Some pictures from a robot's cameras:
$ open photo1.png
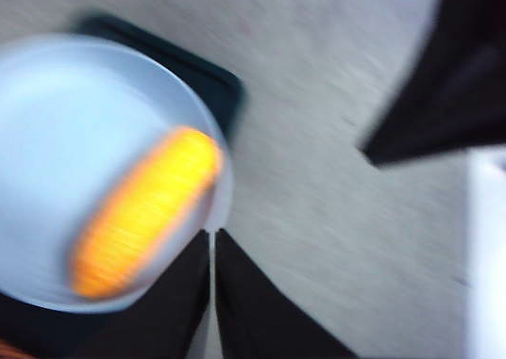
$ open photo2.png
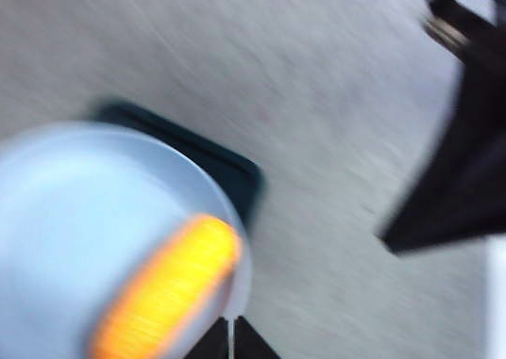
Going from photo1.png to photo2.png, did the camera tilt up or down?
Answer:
up
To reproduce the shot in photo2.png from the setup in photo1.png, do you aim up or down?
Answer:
up
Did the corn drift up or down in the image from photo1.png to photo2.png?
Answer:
down
